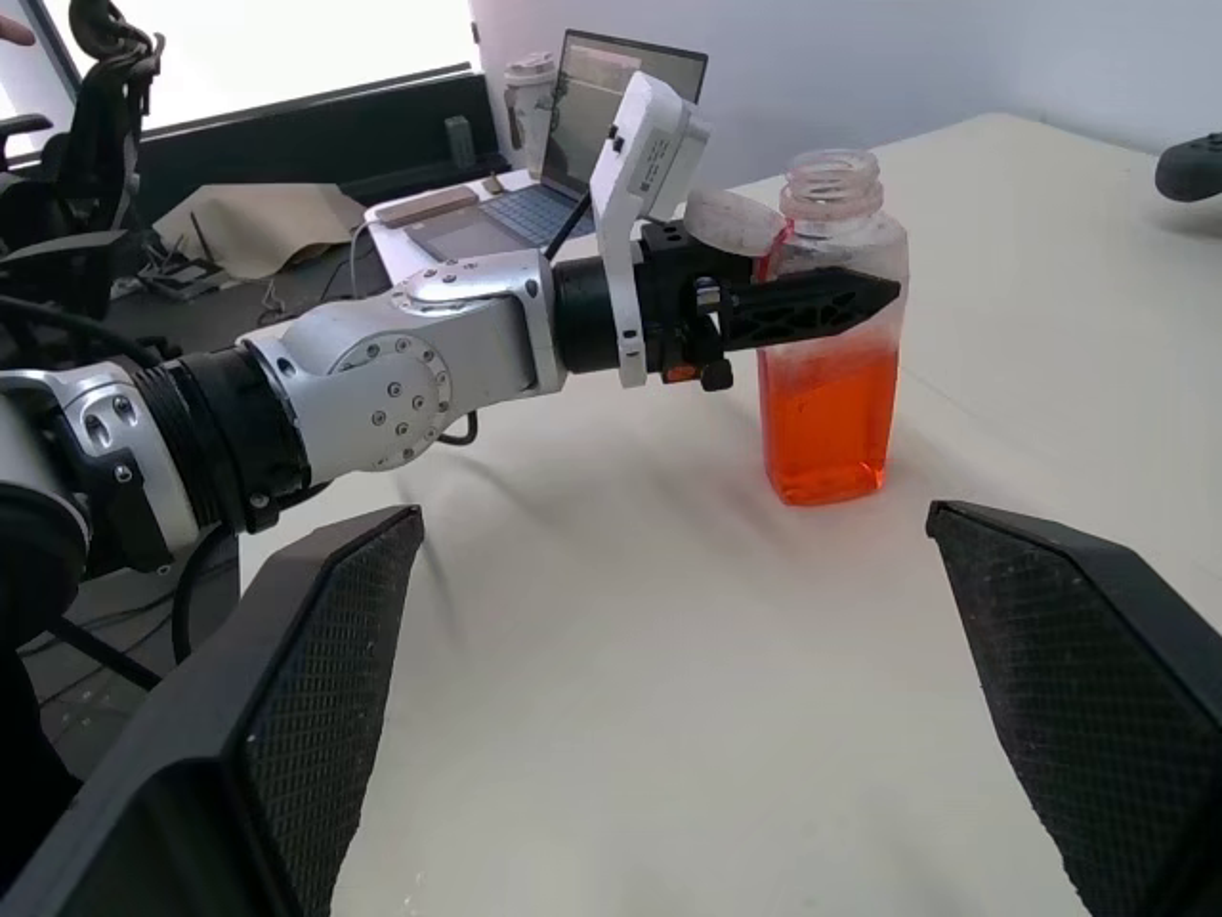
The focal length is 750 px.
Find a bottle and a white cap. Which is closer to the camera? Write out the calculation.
Bottle: at (825, 390), depth ≈ 32.9 cm
White cap: at (537, 67), depth ≈ 111.1 cm
Compare the depths: 32.9 < 111.1
Closer to the camera: bottle
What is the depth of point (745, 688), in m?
0.292
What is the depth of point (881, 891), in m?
0.231
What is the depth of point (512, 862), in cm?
25.2
